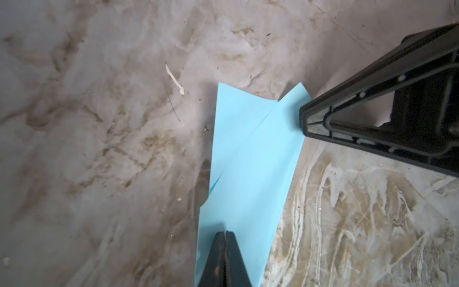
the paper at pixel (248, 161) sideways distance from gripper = Right by 1.5 cm.
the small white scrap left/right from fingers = Left by 2.9 cm.
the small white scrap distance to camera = 9.5 cm.
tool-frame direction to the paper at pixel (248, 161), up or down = Up.
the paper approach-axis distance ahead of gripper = 2.9 cm.
